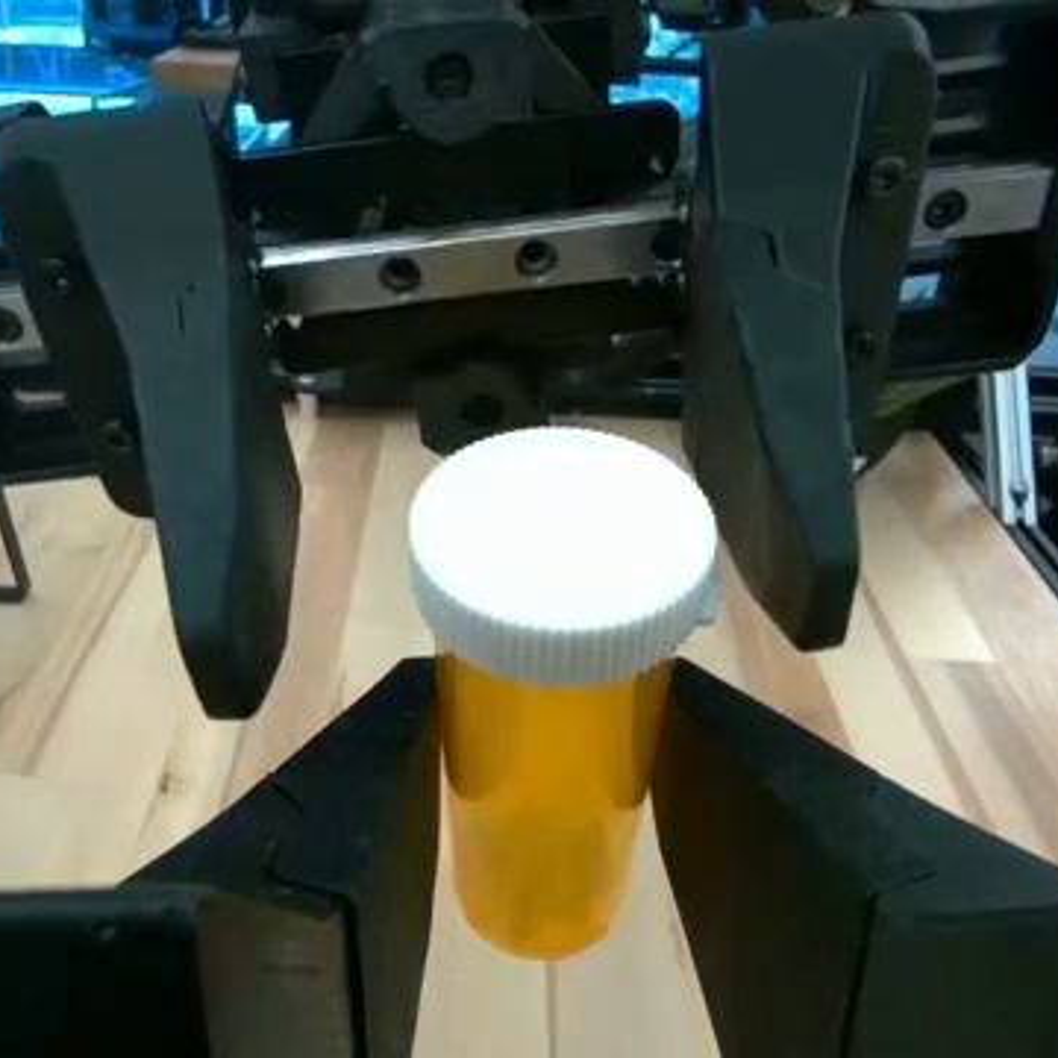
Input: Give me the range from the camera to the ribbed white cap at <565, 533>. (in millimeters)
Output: The ribbed white cap at <565, 533> lies at roughly 82 mm from the camera.
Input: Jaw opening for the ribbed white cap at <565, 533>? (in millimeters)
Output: The true width of the ribbed white cap at <565, 533> is 25 mm.
